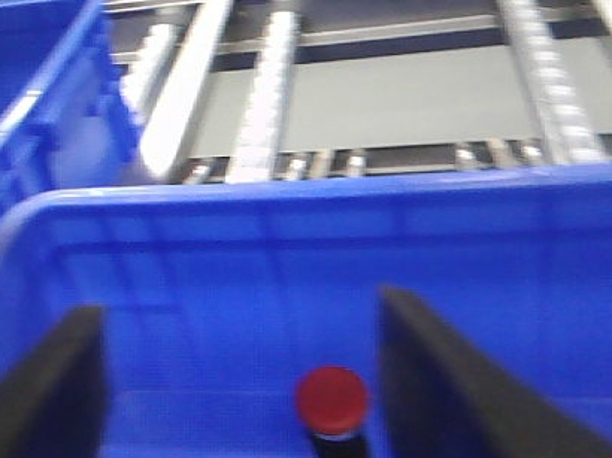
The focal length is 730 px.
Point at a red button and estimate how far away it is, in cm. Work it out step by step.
Pixel: (330, 391)
Edges: (296, 400), (367, 400)
Size in pixels = 367 − 296 = 71 px
True size ≈ 3.6 cm
Distance from the camera = focal length × true size / size in pixels = 730 × 3.6 / 71 = 37.0 cm
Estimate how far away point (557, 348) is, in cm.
41.0
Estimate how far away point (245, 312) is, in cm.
43.5
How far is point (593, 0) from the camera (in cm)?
85.5
